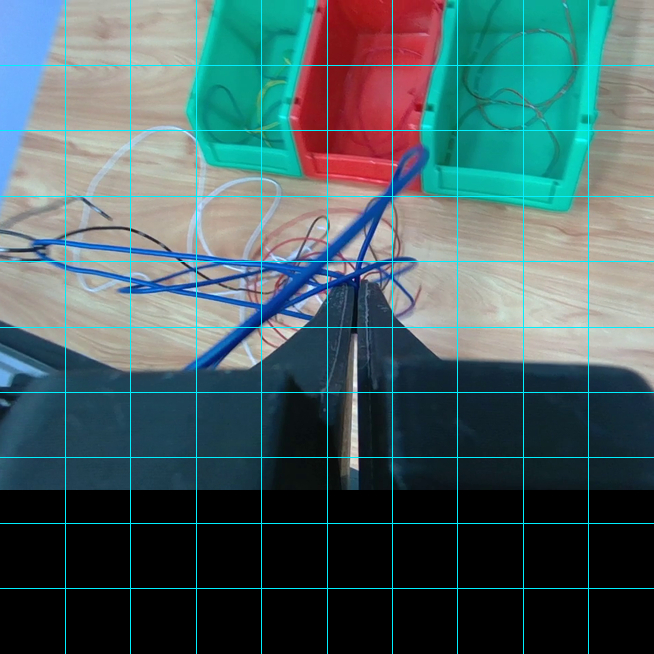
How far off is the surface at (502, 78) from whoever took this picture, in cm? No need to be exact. 40 centimeters
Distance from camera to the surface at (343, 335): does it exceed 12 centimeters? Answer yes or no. no
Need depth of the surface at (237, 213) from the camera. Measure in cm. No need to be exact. 50 centimeters
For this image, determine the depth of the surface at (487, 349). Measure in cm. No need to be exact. 37 centimeters
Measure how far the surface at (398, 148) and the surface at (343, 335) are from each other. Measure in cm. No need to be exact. 36 centimeters
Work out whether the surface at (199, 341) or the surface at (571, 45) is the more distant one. the surface at (199, 341)
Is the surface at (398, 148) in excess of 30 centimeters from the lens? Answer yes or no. yes
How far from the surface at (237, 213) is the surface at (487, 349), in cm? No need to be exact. 30 centimeters
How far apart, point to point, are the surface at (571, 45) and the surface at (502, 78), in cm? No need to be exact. 6 centimeters
